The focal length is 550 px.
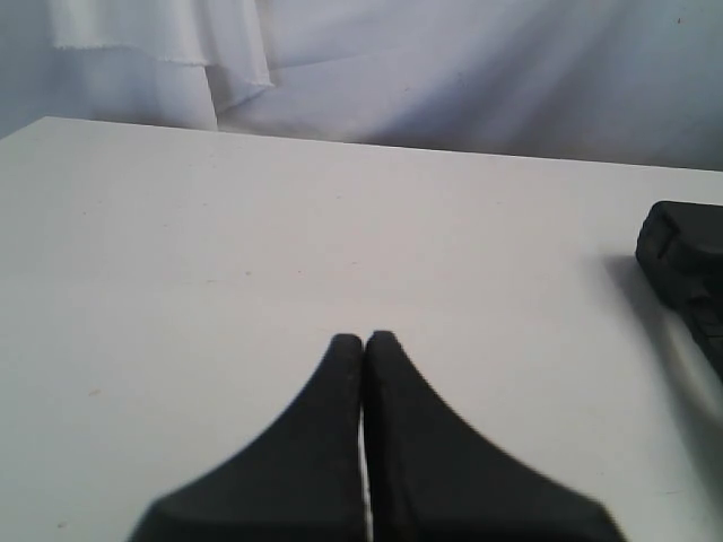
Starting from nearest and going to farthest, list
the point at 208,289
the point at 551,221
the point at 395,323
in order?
the point at 395,323, the point at 208,289, the point at 551,221

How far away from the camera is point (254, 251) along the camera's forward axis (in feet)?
1.626

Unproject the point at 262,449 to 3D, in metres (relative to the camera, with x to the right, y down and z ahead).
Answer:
(-0.012, 0.026, 0.071)

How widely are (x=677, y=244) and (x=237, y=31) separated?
66.0cm

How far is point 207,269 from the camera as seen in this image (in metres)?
0.470

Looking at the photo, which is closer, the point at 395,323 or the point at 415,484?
the point at 415,484

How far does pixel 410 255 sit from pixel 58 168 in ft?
1.372

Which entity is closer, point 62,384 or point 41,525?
point 41,525

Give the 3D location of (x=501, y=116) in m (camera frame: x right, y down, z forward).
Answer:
(0.213, -0.194, 0.838)

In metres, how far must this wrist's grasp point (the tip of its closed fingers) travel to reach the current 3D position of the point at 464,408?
0.248

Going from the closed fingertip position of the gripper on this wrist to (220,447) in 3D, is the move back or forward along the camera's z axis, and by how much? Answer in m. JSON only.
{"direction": "forward", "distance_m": 0.202}

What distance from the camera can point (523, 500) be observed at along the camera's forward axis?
5.8cm

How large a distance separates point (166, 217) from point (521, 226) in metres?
0.346

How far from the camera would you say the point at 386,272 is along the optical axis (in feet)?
1.552

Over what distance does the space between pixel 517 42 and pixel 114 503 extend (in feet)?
2.381

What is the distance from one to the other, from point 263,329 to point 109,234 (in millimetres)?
206

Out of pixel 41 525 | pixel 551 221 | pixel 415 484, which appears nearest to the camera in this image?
pixel 415 484

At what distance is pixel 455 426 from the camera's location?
0.261 feet

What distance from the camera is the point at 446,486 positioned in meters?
0.062

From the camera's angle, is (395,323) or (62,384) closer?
(62,384)

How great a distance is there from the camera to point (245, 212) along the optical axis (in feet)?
1.819

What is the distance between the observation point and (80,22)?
31.21 inches

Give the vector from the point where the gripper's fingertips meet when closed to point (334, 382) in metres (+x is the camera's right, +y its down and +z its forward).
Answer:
(-0.006, -0.009, -0.027)

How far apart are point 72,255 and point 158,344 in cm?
15.3

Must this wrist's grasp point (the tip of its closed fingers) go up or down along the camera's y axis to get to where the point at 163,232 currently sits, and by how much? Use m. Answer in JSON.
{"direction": "up", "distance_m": 0.045}

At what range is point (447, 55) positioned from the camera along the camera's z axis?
0.800m

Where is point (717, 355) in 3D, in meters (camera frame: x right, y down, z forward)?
(0.220, 0.067, 0.344)
